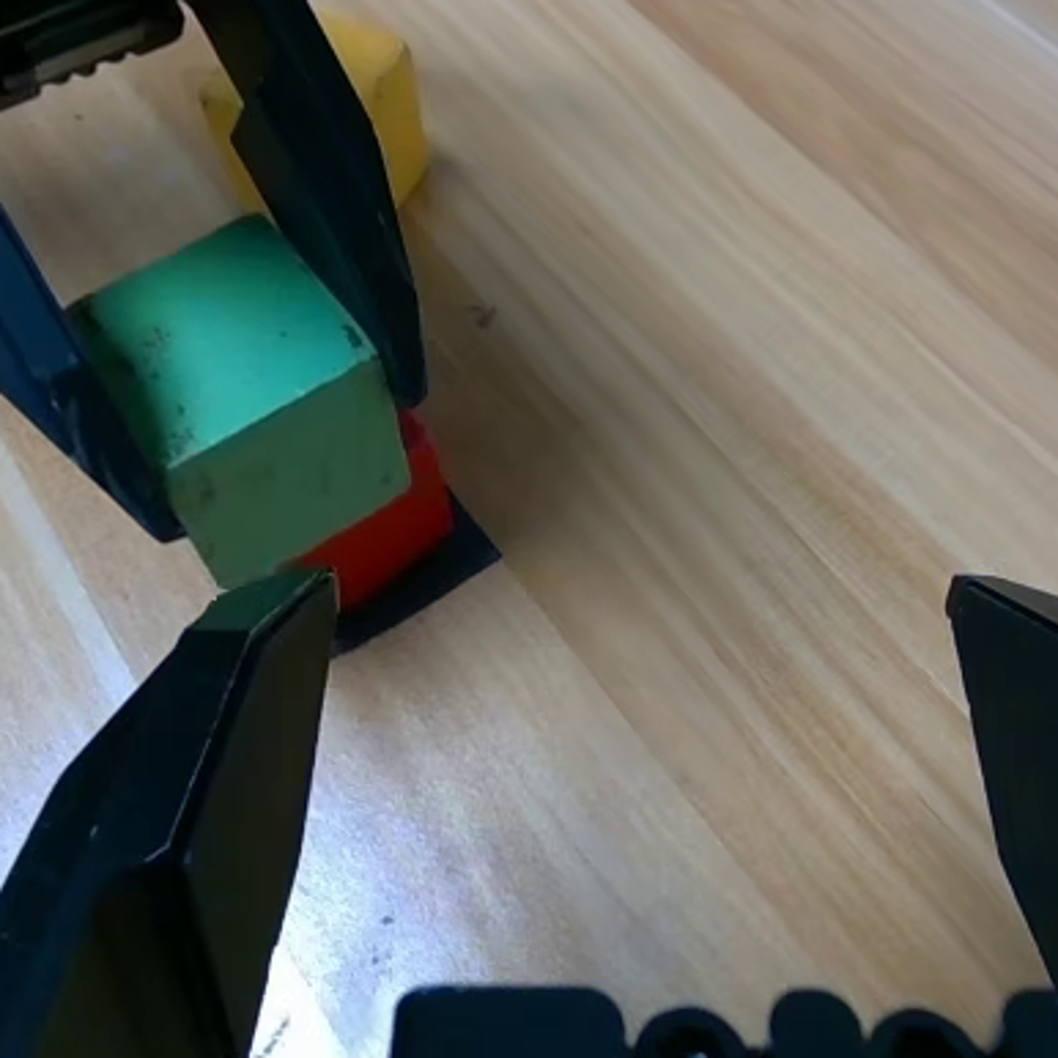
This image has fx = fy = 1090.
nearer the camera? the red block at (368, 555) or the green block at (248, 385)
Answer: the green block
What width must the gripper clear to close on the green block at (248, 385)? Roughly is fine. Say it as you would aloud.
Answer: four centimetres
